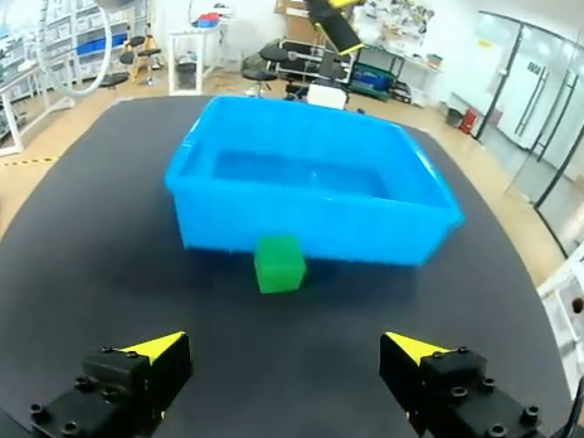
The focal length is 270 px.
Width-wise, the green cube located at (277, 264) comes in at 3.5 centimeters.
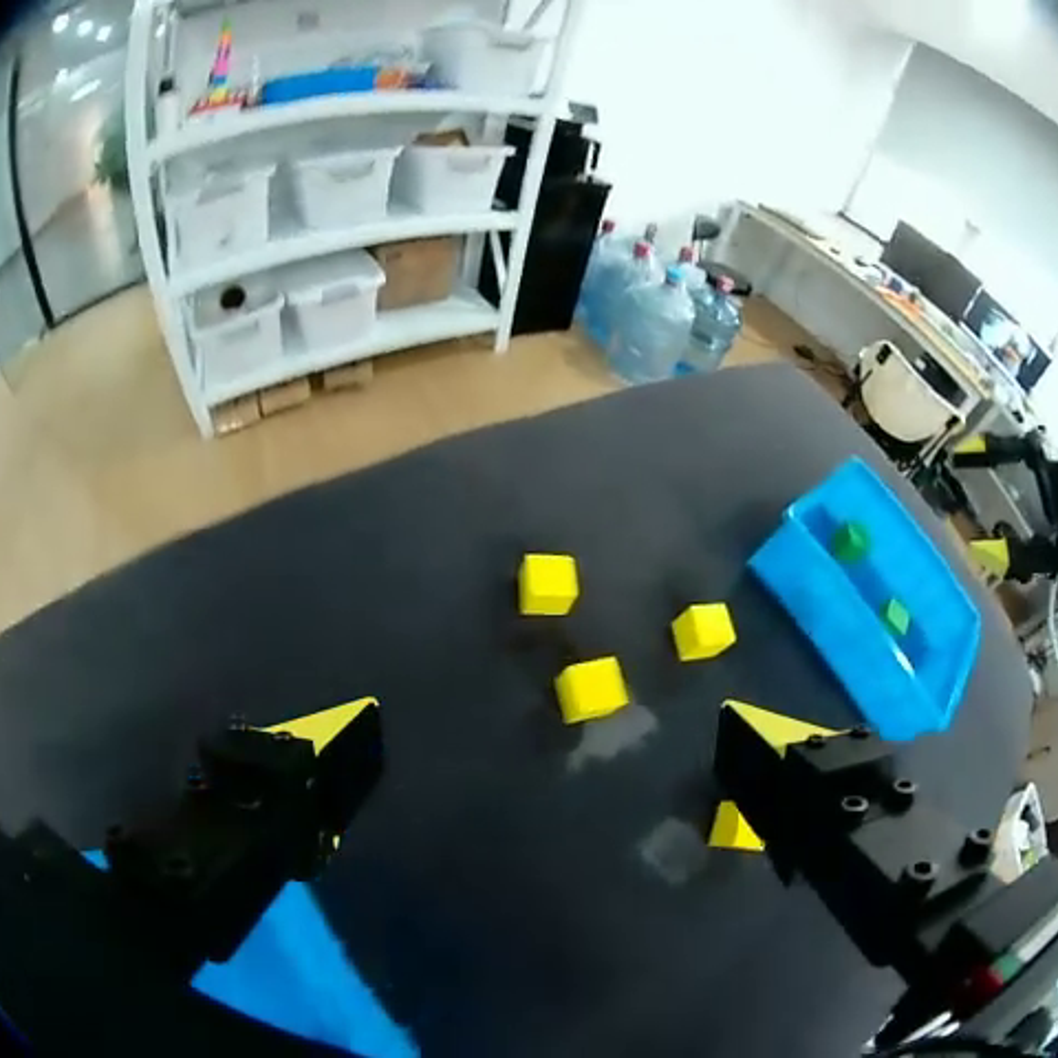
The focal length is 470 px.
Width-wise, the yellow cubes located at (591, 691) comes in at 4.0 centimeters.
